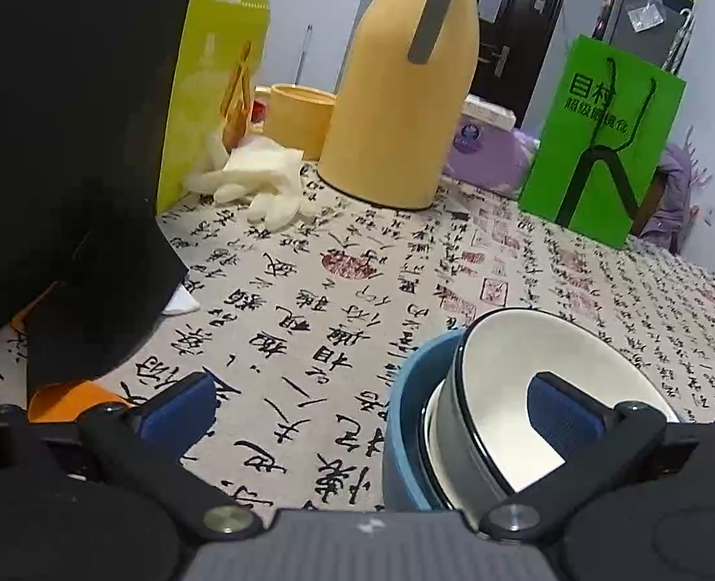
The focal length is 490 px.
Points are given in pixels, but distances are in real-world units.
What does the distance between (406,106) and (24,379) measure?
0.41 metres

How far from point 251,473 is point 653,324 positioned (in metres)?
0.44

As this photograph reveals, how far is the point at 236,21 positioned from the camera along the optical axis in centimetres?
38.7

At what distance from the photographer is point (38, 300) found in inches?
9.22

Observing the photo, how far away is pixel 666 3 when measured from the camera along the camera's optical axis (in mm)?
2291

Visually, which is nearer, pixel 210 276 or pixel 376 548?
pixel 376 548

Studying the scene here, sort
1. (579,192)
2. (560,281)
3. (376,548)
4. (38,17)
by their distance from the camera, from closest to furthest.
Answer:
1. (376,548)
2. (38,17)
3. (560,281)
4. (579,192)

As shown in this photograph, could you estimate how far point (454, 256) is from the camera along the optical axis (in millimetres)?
458

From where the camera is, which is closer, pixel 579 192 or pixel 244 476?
pixel 244 476

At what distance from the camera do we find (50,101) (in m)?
0.20

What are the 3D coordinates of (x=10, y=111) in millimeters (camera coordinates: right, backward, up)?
(-161, -172, 78)

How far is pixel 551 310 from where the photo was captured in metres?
0.41

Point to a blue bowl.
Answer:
(408, 449)

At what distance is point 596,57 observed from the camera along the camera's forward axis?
550mm

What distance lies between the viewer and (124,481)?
73 mm

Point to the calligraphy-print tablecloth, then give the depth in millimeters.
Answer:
[310, 292], 338 millimeters

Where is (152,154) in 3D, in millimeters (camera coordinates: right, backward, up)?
(-149, -323, 96)

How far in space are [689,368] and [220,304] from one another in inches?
16.36

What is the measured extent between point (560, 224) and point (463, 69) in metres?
0.30
